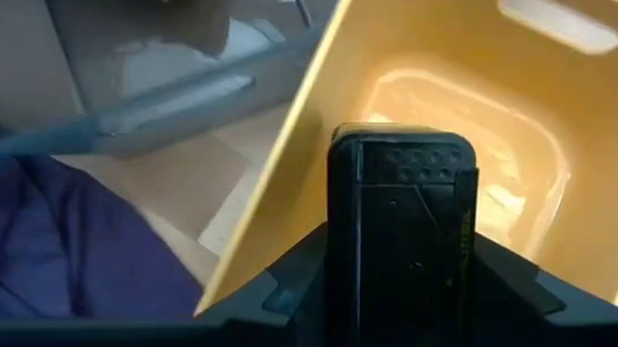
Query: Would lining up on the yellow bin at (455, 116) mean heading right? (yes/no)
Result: Yes
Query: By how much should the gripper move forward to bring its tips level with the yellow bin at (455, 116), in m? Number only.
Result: 0.101
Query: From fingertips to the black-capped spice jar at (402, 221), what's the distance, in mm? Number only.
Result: 30
